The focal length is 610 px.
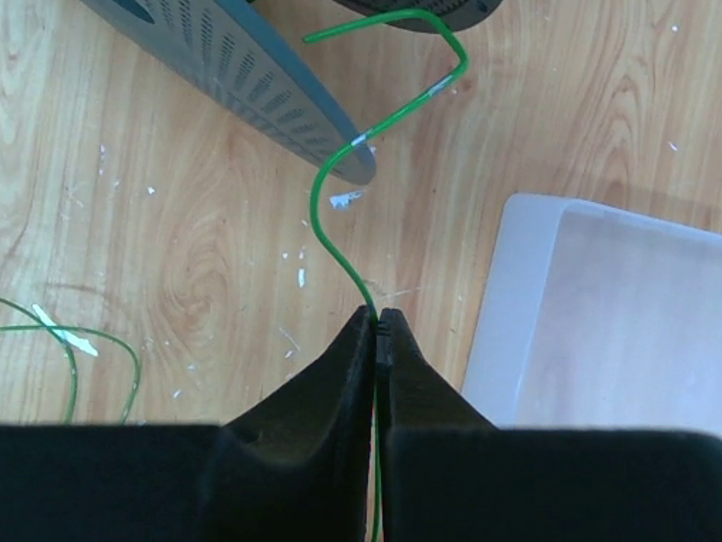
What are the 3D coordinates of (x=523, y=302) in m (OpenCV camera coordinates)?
(0.075, 0.014, 0.279)

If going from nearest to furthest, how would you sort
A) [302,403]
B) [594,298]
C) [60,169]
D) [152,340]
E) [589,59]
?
[302,403]
[60,169]
[152,340]
[589,59]
[594,298]

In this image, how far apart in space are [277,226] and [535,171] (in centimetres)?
13.7

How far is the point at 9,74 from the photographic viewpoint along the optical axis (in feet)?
0.85

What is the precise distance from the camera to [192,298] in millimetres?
291

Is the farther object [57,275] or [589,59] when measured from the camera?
[589,59]

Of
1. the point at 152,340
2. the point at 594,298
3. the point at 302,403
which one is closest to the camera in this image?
the point at 302,403

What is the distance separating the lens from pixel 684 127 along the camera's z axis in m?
0.33

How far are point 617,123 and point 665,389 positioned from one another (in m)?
0.16

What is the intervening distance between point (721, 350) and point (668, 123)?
0.474ft

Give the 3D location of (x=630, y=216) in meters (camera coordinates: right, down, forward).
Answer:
(0.126, -0.025, 0.276)

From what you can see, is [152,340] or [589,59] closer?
[152,340]

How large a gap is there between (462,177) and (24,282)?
20.7 centimetres

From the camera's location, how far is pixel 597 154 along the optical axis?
321 millimetres

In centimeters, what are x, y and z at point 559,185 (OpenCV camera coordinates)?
(10.7, -4.6, 32.0)

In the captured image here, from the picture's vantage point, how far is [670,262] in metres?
0.34

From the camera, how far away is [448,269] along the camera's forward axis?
1.034 feet

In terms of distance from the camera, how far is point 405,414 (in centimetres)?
8.5

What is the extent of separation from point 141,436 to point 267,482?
12 millimetres

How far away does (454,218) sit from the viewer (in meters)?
0.31

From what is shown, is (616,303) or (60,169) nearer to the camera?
(60,169)

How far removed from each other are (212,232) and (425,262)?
0.345 ft

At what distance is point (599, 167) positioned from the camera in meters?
0.32
